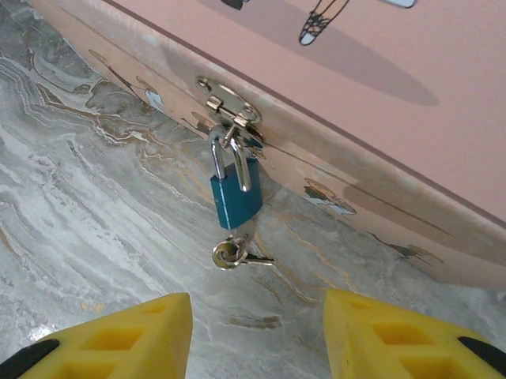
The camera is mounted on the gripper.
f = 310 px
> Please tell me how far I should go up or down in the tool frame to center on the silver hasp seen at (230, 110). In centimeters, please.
Up: 5.2 centimeters
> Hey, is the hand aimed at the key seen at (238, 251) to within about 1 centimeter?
Nope
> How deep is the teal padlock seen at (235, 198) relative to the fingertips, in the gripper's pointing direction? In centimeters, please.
5.3 centimeters
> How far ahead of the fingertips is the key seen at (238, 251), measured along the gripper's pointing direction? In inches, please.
2.2 inches
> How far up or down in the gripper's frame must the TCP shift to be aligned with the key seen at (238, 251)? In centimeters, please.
Down: 2.1 centimeters
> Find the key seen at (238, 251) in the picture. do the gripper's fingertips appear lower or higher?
Lower
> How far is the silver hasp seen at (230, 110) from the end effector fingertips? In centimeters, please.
6.2 centimeters
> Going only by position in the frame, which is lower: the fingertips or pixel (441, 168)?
The fingertips
